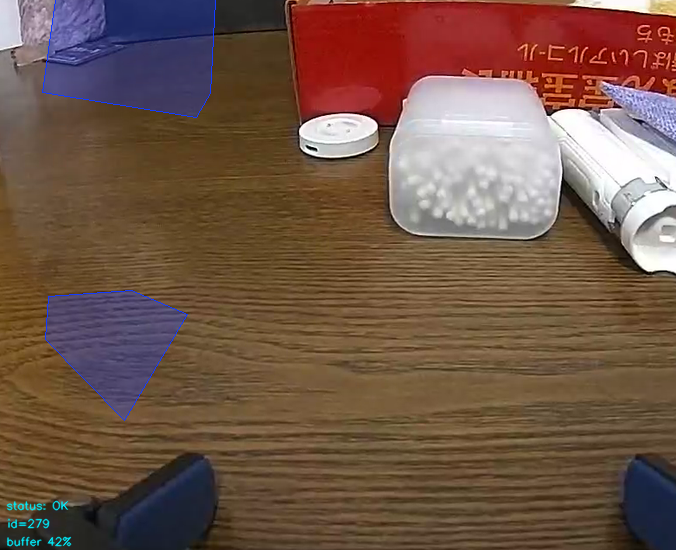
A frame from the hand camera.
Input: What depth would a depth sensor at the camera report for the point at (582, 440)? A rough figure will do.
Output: 15cm.
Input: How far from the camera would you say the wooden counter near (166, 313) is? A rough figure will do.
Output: 21cm.
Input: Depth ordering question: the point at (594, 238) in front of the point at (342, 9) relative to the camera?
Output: Yes.
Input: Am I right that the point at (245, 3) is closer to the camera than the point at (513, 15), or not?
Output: No.
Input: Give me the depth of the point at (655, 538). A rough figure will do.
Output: 11cm.
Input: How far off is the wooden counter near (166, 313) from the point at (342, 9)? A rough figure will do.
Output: 16cm.
